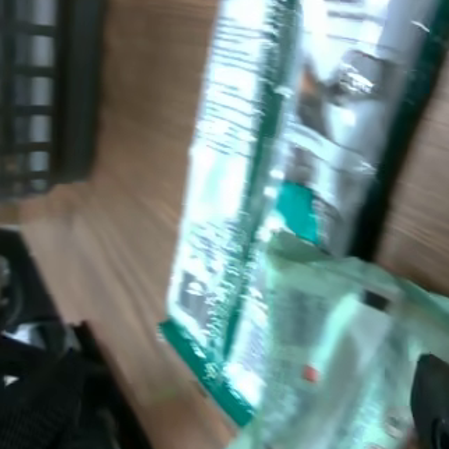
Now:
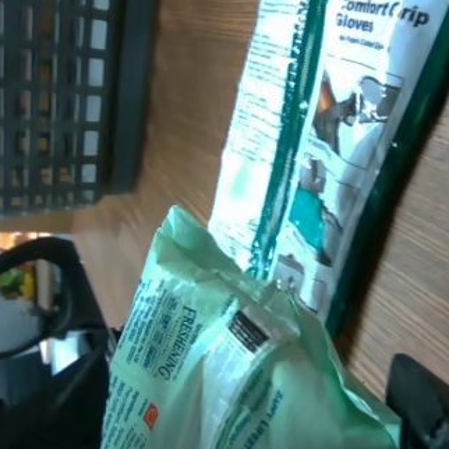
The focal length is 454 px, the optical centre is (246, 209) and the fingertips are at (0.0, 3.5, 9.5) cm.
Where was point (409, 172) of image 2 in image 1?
[402, 159]
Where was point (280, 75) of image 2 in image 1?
[252, 60]
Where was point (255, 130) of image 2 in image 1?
[228, 121]
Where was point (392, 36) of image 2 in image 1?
[381, 10]
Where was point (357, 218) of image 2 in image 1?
[359, 206]
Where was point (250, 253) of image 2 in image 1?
[228, 253]
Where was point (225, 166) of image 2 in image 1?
[196, 161]
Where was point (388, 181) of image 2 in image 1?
[384, 168]
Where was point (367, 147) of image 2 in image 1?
[362, 127]
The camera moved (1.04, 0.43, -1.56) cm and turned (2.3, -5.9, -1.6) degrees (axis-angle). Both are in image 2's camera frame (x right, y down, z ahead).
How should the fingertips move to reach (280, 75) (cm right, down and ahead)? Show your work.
Match in image 1: (252, 60)
Lens distortion: small
Corrected for the turn = (252, 60) rotated by (-2.3, 5.9, 1.6) degrees = (303, 80)
Parallax in x = 303 - 280 = 23 px
Pixels from centre = 303 - 246 = 57 px
Depth = (focal length * move right - pixels from centre * move ahead) / parallax = (454 * 1.04 - 57 * (-1.56)) / 23 = (472.16 - (-88.92)) / 23 = 561.08 / 23 = 24.4 cm
Right of the camera = (x - centre x) * depth / focal length = (280 - 246) * 24.4 / 454 = 1.8 cm
Down from the camera = (y - centre y) * depth / focal length = (75 - 209) * 24.4 / 454 = -7.2 cm
Offset = (right, down, depth) - fingertips = (1.8, -7.2, 24.4) - (0.0, 3.5, 9.5) = (1.8, -10.7, 14.9) cm
Between the fingers? no
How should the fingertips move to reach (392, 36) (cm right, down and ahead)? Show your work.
Match in image 1: (381, 10)
Lens distortion: small
Corrected for the turn = (381, 10) rotated by (-2.3, 5.9, 1.6) degrees = (436, 29)
Parallax in x = 436 - 392 = 44 px
Pixels from centre = 436 - 246 = 190 px
Depth = (focal length * move right - pixels from centre * move ahead) / parallax = (454 * 1.04 - 190 * (-1.56)) / 44 = (472.16 - (-296.4)) / 44 = 768.56 / 44 = 17.5 cm
Right of the camera = (x - centre x) * depth / focal length = (392 - 246) * 17.5 / 454 = 5.6 cm
Down from the camera = (y - centre y) * depth / focal length = (36 - 209) * 17.5 / 454 = -6.7 cm
Offset = (right, down, depth) - fingertips = (5.6, -6.7, 17.5) - (0.0, 3.5, 9.5) = (5.6, -10.2, 8.0) cm
Between the fingers? no
